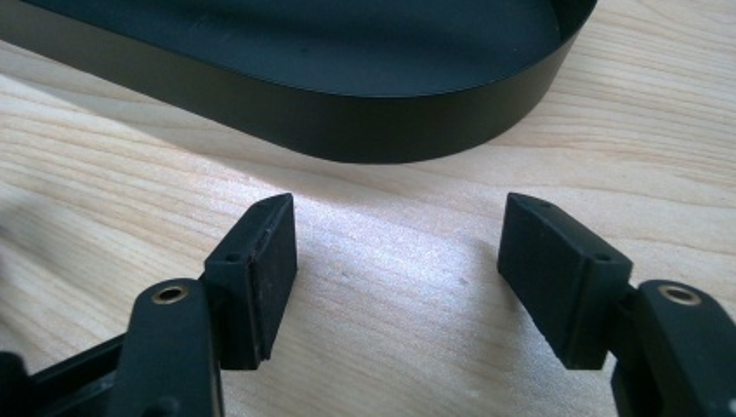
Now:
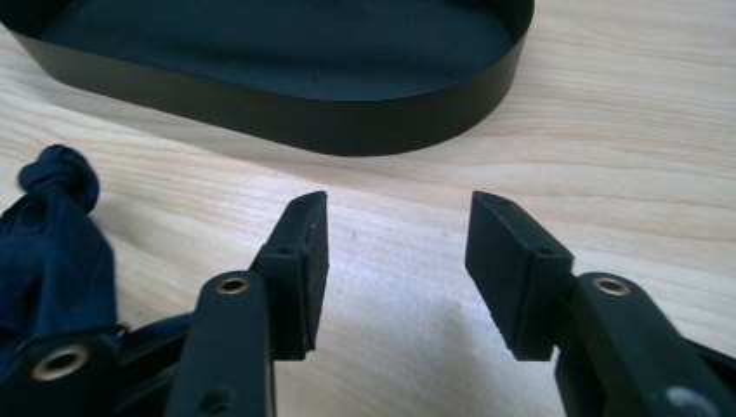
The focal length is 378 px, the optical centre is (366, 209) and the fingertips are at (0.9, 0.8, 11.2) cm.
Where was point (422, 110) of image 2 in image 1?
[445, 113]
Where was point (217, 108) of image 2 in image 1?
[177, 85]
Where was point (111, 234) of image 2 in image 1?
[20, 251]
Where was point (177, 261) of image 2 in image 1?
[107, 298]
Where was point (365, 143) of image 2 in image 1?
[365, 147]
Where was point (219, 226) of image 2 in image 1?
[167, 250]
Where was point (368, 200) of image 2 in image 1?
[368, 224]
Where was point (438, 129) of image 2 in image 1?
[460, 135]
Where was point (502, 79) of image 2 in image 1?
[545, 76]
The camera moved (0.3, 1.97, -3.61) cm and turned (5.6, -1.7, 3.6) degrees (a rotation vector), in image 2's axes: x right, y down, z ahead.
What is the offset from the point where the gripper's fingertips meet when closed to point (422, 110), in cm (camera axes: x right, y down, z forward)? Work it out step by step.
In image 1: (445, 113)
Lens distortion: small
With the camera's turn undone = (445, 113) rotated by (-5.6, 1.7, -3.6) degrees = (450, 146)
Disparity in y = 146 - 110 = 36 px
Pixels from centre = 146 - 209 = -63 px
Depth = (focal length * move down - pixels from centre * move ahead) / disparity = (378 * 1.97 - (-63) * (-3.61)) / 36 = (744.66 - 227.43) / 36 = 517.23 / 36 = 14.4 cm
Right of the camera = (x - centre x) * depth / focal length = (422 - 366) * 14.4 / 378 = 2.1 cm
Down from the camera = (y - centre y) * depth / focal length = (110 - 209) * 14.4 / 378 = -3.8 cm
Offset = (right, down, depth) - fingertips = (2.1, -3.8, 14.4) - (0.9, 0.8, 11.2) = (1.2, -4.6, 3.2) cm
Between the fingers? no
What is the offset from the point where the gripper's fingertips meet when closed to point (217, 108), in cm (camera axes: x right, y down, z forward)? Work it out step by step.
In image 1: (177, 85)
Lens distortion: small
With the camera's turn undone = (177, 85) rotated by (-5.6, 1.7, -3.6) degrees = (189, 137)
Disparity in y = 137 - 108 = 29 px
Pixels from centre = 137 - 209 = -72 px
Depth = (focal length * move down - pixels from centre * move ahead) / disparity = (378 * 1.97 - (-72) * (-3.61)) / 29 = (744.66 - 259.92) / 29 = 484.74 / 29 = 16.7 cm
Right of the camera = (x - centre x) * depth / focal length = (217 - 366) * 16.7 / 378 = -6.6 cm
Down from the camera = (y - centre y) * depth / focal length = (108 - 209) * 16.7 / 378 = -4.5 cm
Offset = (right, down, depth) - fingertips = (-6.6, -4.5, 16.7) - (0.9, 0.8, 11.2) = (-7.5, -5.3, 5.5) cm
Between the fingers? no
